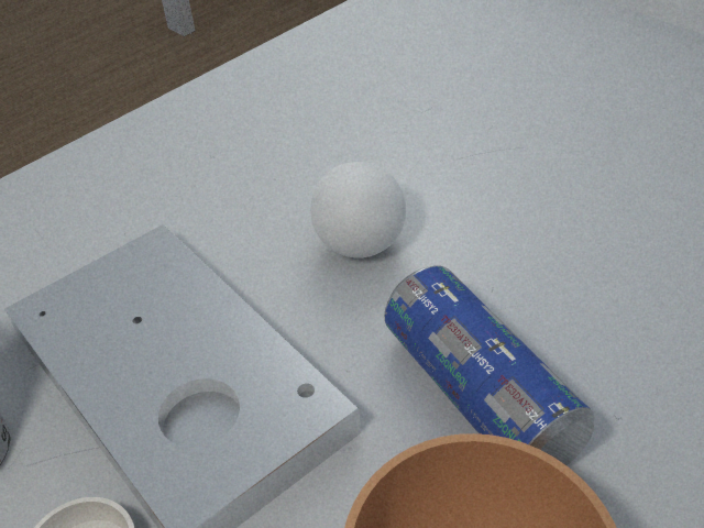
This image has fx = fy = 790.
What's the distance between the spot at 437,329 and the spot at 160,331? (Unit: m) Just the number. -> 0.172
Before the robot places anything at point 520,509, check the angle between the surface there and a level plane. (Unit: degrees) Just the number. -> 65
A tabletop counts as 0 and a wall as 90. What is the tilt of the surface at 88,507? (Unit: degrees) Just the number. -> 84
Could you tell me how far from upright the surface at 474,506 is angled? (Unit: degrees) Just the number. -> 31
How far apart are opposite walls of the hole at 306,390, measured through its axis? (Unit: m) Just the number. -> 0.010
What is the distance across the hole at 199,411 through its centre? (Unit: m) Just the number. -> 0.046
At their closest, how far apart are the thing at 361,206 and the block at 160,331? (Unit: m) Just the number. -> 0.071
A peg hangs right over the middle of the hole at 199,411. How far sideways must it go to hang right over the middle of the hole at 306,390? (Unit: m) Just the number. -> 0.061
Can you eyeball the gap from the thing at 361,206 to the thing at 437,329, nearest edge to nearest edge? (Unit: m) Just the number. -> 0.051
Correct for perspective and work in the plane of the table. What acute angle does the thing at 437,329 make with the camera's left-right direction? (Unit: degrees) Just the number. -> 59
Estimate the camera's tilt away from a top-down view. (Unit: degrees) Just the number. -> 46
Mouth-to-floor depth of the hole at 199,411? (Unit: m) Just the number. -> 0.012
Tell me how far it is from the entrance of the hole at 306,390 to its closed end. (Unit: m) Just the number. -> 0.007
